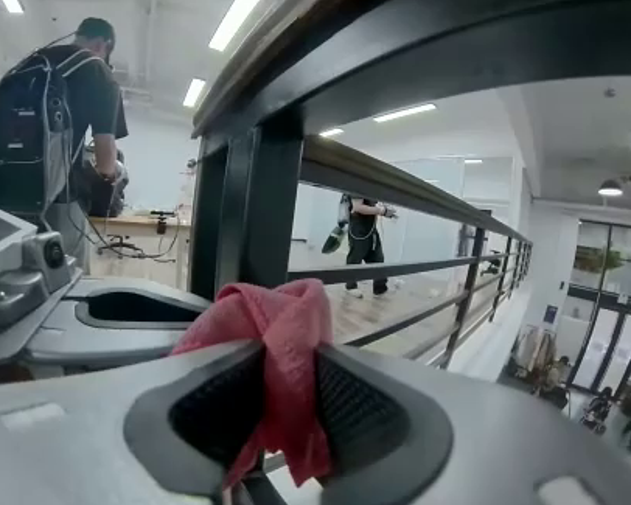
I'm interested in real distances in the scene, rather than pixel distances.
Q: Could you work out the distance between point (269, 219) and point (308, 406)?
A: 11.4 cm
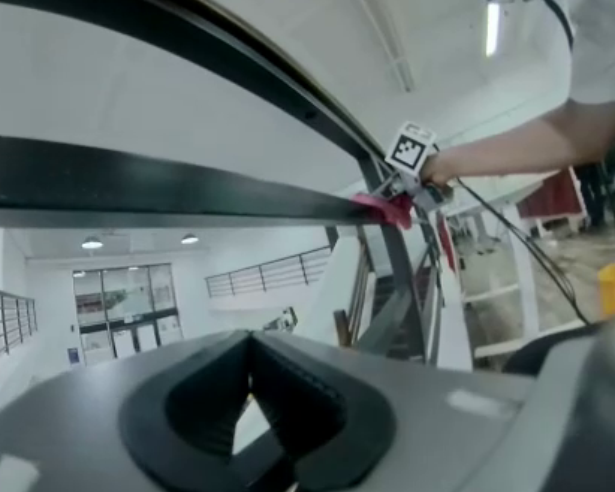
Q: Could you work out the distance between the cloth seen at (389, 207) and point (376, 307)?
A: 406.3 cm
